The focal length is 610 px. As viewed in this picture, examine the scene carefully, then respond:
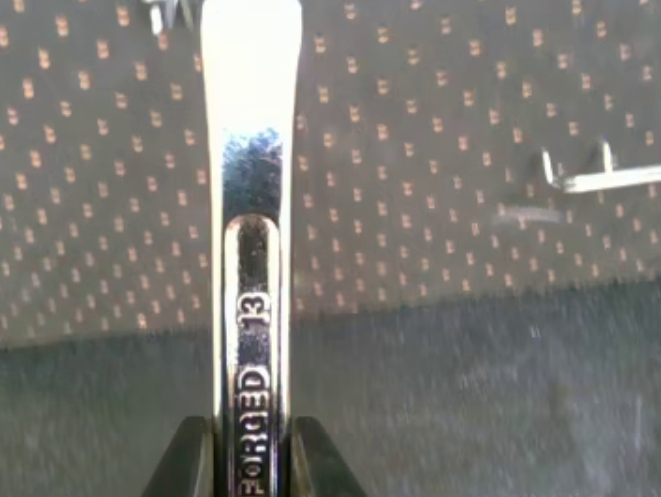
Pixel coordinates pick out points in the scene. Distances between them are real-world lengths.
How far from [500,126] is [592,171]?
2.52 inches

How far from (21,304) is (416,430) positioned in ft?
0.826

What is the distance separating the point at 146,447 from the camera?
1.180ft

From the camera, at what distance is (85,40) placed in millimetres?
235

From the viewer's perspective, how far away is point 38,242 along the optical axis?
319mm

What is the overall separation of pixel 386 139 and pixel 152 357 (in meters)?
0.210

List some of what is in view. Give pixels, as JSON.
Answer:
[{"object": "combination wrench", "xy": [253, 231]}]

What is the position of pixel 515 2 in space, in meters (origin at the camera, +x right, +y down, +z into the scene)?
(0.072, -0.098, 0.252)

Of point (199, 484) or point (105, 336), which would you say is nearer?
point (199, 484)

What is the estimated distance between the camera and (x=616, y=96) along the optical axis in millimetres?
295

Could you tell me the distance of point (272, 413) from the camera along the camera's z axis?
86 mm

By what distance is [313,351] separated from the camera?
39.0 centimetres

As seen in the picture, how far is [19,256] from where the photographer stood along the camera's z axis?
32.5 centimetres

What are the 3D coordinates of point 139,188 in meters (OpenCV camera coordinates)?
(-0.098, -0.031, 0.300)

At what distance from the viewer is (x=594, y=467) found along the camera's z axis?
352mm

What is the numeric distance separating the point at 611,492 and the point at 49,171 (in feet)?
1.097

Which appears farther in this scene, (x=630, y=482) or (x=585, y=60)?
(x=630, y=482)

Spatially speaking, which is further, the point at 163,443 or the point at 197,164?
the point at 163,443
